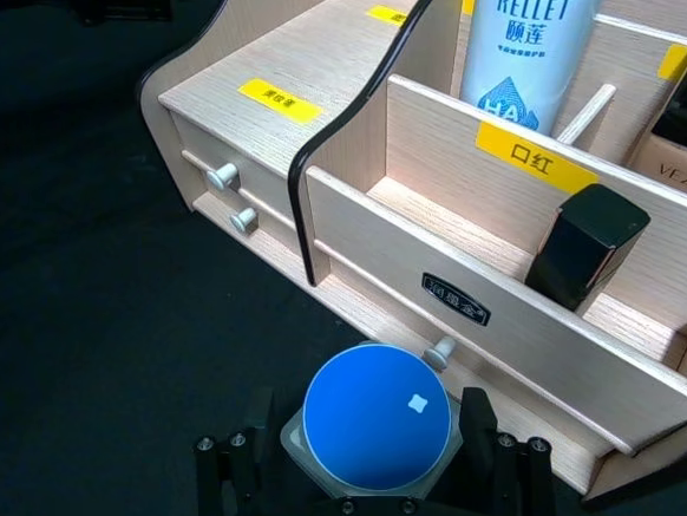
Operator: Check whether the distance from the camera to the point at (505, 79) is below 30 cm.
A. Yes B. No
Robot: A
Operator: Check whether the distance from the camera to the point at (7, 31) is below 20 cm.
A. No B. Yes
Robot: A
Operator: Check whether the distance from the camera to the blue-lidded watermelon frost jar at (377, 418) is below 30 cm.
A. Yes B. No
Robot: A
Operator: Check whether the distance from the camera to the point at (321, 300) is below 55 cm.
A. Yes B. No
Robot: A
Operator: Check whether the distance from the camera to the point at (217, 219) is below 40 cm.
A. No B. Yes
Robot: B
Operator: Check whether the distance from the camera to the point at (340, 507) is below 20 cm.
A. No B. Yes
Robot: B
